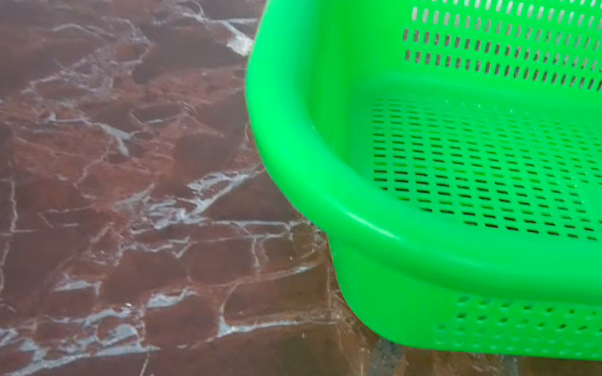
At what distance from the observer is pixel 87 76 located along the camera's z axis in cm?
30.2

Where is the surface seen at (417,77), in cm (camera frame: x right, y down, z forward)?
(8.2, -7.1, 30.7)

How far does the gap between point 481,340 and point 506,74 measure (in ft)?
0.706

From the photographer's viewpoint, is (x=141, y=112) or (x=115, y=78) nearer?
(x=141, y=112)

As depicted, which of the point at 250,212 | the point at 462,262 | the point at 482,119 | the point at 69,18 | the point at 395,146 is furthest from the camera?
the point at 69,18

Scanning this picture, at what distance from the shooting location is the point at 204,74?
1.026 ft

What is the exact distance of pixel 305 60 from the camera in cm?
13.9

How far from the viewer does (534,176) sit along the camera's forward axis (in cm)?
24.7

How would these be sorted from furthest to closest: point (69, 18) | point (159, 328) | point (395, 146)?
point (69, 18)
point (395, 146)
point (159, 328)

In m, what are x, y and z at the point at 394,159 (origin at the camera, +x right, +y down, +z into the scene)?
(0.055, -0.015, 0.252)

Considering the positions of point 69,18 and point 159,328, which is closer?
point 159,328

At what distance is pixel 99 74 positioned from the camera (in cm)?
30.4

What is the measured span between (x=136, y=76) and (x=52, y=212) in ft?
0.363

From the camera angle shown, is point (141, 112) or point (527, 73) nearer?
point (141, 112)

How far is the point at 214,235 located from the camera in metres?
0.217

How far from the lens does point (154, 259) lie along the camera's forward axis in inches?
8.14

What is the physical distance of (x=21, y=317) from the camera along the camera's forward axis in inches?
7.32

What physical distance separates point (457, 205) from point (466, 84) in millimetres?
116

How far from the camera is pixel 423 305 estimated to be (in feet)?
0.461

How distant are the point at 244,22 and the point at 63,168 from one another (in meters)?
0.179

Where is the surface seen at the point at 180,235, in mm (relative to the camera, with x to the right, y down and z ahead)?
(-54, 22, 218)

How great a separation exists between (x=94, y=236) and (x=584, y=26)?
0.314m

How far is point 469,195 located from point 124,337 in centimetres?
17.7
